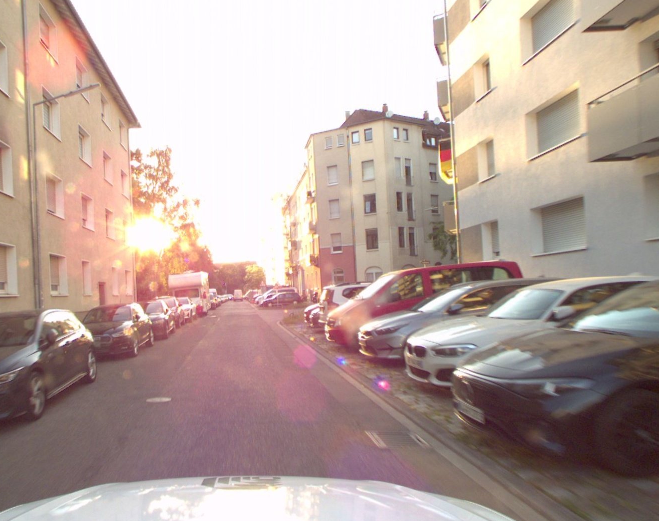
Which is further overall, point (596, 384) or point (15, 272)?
point (15, 272)

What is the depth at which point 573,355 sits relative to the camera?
4395 mm

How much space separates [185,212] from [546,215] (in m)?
33.8

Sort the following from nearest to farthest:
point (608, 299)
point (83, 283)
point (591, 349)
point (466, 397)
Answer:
point (591, 349), point (466, 397), point (608, 299), point (83, 283)

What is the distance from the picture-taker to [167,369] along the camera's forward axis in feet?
29.6

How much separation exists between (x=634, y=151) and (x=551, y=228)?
4.05 m

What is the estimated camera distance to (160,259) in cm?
4610

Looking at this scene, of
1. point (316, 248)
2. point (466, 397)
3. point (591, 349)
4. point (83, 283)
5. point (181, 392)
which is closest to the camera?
point (591, 349)

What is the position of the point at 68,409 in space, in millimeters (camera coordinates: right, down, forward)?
(-3495, 1958, 5794)

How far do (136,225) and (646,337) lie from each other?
3650cm

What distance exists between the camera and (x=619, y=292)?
5.80m

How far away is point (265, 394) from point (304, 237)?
56.2m

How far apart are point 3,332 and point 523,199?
47.8 feet

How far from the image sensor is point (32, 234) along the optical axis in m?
14.9

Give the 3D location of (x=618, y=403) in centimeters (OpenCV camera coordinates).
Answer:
(212, 108, 412)

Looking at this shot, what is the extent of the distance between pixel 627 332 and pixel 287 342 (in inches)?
402

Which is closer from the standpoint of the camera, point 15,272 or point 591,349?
point 591,349

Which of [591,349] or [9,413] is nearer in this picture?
[591,349]

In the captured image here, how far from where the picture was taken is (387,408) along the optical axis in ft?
20.8

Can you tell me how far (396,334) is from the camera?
368 inches

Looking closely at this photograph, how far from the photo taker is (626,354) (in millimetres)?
4320

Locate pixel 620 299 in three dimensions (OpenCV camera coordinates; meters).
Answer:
(2.94, 0.43, 5.77)

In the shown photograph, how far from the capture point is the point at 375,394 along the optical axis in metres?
7.12
